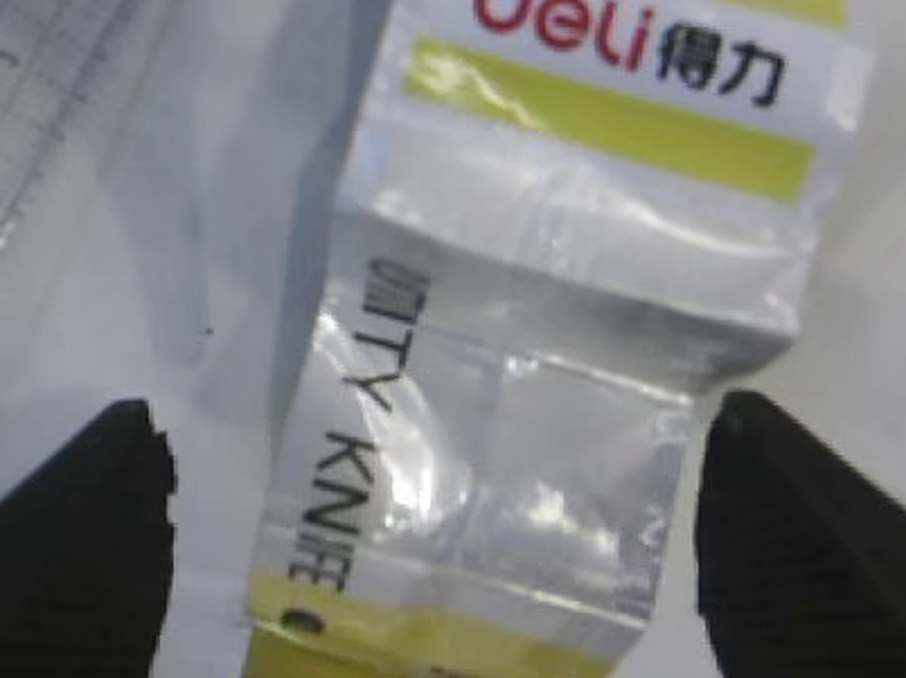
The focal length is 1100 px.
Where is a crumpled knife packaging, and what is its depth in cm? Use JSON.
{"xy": [578, 262], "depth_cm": 9.2}
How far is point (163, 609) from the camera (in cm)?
11.6
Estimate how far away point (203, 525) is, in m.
0.144
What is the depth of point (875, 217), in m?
0.120
